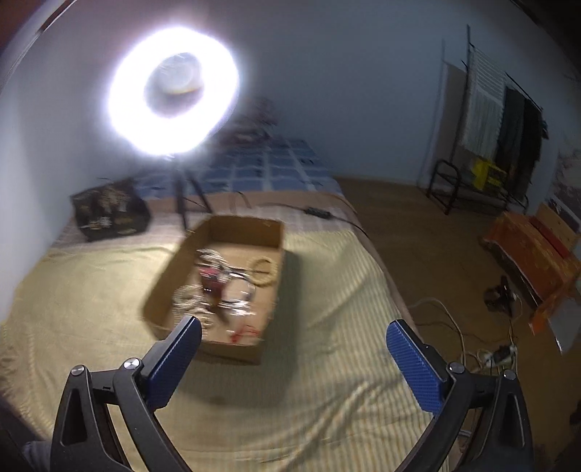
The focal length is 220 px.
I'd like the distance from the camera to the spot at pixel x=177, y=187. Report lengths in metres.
0.463
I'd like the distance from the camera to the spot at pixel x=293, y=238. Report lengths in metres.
0.489
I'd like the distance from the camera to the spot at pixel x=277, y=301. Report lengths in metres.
0.354
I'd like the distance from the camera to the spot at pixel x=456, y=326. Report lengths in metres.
0.681
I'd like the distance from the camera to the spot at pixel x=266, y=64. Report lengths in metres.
1.186
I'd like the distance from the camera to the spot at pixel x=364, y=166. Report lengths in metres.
1.799
